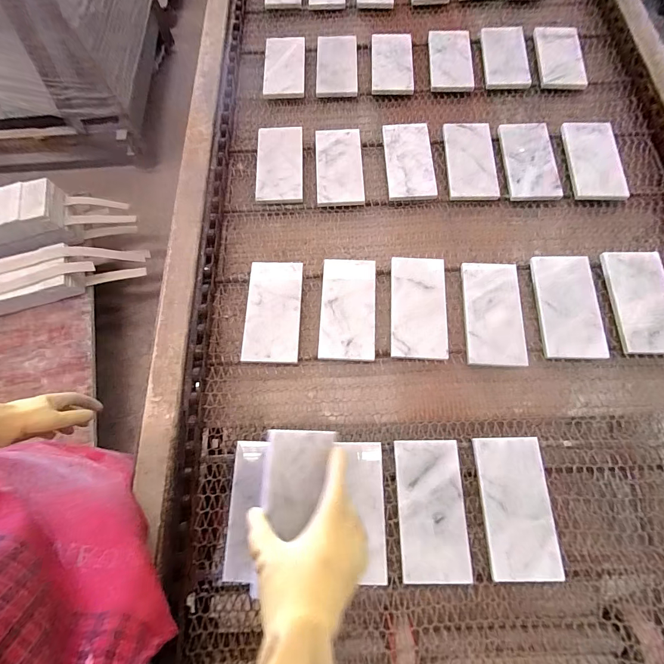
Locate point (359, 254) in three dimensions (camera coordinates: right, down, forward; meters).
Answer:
(0.044, -0.125, 0.545)

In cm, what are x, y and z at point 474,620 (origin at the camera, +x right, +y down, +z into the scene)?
(16.6, 33.6, 39.5)

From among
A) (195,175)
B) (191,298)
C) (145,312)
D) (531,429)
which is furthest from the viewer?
(145,312)

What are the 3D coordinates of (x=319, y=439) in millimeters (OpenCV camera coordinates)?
(-14, 120, 379)

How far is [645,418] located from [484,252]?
12.46 inches

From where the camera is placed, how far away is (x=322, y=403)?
18.82 inches

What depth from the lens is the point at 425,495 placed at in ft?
1.37

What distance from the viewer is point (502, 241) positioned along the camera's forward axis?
55.4 centimetres

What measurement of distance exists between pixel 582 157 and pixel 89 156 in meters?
2.02

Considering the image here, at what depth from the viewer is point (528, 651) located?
404 mm

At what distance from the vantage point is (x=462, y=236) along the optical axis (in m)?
0.56

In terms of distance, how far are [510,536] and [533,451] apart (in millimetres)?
104

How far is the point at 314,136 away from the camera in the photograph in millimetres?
620

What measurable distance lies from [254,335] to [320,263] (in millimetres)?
162

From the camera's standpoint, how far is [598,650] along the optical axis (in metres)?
0.40

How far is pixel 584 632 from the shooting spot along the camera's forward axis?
0.41 m

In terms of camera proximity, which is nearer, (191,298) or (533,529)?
(533,529)

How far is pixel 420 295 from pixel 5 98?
1940mm

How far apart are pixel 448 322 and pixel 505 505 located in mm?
249

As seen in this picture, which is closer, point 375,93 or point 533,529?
point 533,529

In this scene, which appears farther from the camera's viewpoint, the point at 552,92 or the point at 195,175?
the point at 552,92

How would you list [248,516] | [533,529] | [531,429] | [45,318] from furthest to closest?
1. [45,318]
2. [531,429]
3. [533,529]
4. [248,516]

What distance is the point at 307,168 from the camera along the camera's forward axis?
0.60 metres
